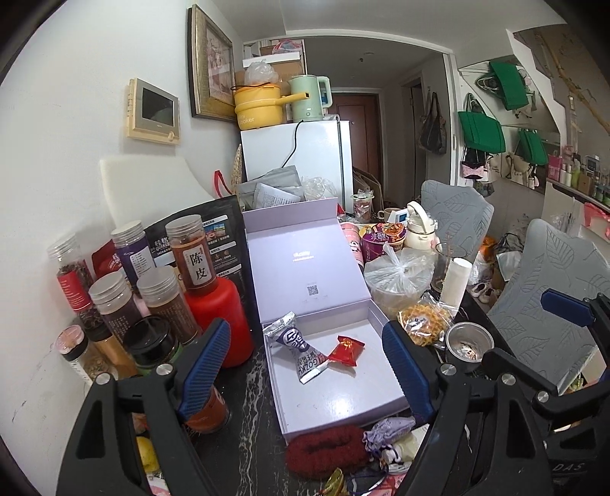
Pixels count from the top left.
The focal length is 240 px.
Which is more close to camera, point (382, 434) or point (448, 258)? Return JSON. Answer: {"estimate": "point (382, 434)"}
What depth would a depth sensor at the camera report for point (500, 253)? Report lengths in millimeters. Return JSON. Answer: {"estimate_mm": 1385}
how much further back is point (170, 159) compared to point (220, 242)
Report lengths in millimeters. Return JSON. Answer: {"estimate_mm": 98}
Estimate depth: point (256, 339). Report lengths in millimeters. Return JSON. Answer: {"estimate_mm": 455}
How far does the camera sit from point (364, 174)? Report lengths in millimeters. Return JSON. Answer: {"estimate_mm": 1471}
